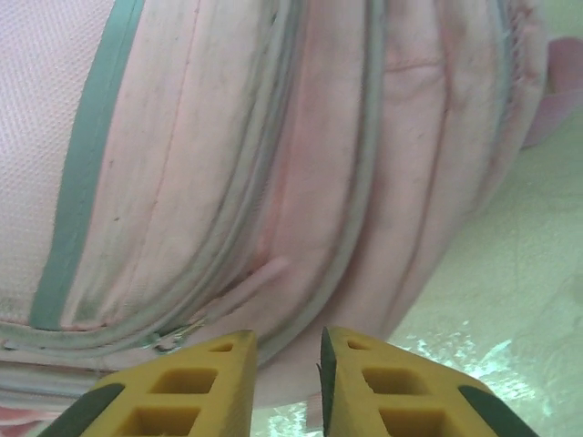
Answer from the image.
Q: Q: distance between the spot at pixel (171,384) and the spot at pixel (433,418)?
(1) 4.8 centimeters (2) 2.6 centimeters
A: (1) 4.8 centimeters
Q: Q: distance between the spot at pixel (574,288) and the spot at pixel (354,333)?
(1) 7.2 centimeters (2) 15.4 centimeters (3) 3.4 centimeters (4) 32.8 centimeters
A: (2) 15.4 centimeters
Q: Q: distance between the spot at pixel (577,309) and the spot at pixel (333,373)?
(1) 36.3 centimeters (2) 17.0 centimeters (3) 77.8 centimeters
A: (2) 17.0 centimeters
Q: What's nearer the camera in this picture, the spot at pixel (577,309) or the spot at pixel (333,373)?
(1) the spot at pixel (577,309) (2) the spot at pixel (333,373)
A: (2) the spot at pixel (333,373)
